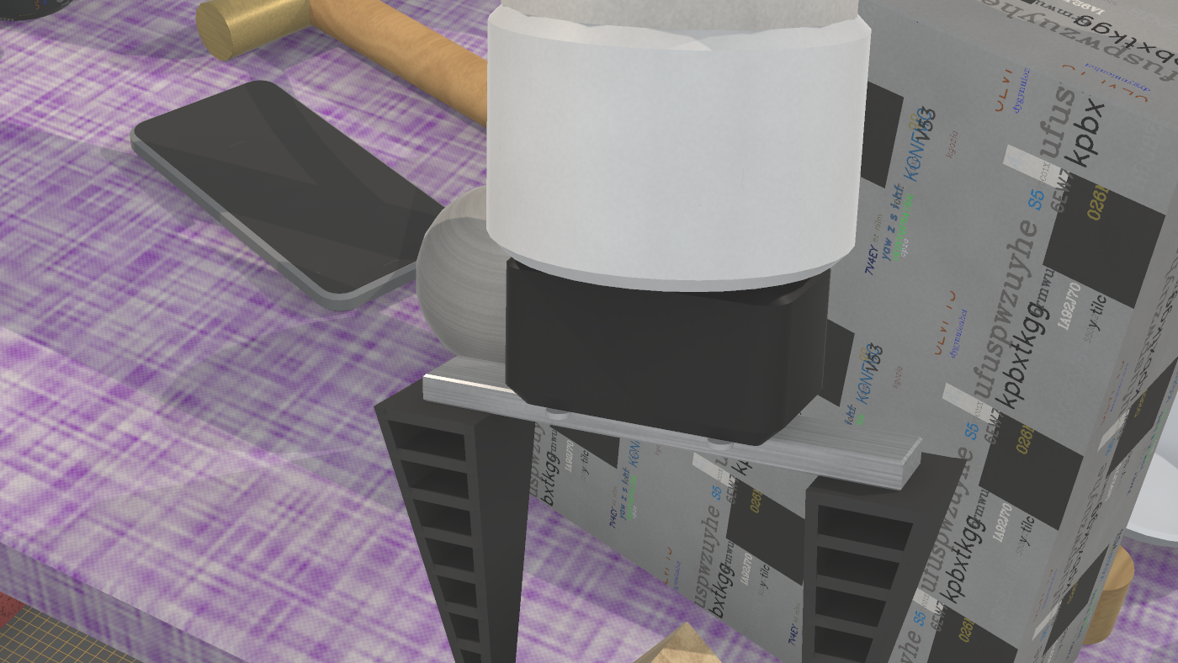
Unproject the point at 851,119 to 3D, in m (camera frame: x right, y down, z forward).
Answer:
(0.047, -0.038, 0.302)

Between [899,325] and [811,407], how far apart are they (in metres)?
0.044

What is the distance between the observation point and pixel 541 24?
292mm

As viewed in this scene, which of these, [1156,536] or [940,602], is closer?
[940,602]

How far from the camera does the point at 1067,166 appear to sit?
36.1 cm

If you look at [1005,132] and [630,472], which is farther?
[630,472]

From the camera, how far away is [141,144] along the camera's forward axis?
686 millimetres

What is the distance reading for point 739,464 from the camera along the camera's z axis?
18.81 inches

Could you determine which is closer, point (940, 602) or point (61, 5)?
point (940, 602)

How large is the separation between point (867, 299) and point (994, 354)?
0.035m

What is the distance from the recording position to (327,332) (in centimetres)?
61.3

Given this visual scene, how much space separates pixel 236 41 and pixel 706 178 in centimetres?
49.7

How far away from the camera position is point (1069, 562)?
0.439 metres

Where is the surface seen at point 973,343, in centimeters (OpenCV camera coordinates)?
(9.1, 0.3, 40.1)

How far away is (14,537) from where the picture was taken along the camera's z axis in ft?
1.731

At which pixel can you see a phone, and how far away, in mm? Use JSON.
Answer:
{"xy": [294, 191], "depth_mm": 666}

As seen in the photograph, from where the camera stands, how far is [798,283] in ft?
1.030

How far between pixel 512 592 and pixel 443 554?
0.059ft
